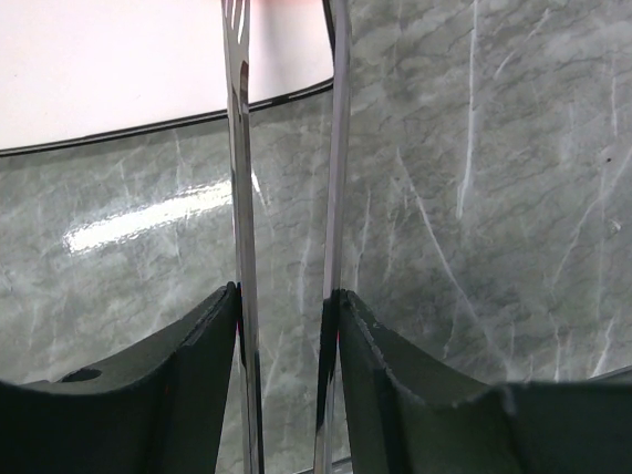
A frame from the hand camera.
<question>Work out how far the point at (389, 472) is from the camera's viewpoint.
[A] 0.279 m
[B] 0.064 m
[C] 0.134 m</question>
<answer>B</answer>
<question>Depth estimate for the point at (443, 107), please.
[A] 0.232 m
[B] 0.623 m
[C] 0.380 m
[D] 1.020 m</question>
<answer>A</answer>
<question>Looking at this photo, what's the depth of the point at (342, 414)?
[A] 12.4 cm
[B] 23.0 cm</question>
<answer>B</answer>
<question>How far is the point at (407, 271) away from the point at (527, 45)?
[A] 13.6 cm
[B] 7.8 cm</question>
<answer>A</answer>
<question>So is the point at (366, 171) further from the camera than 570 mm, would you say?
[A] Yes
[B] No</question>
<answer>B</answer>
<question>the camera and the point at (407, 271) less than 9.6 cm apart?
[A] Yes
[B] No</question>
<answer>B</answer>
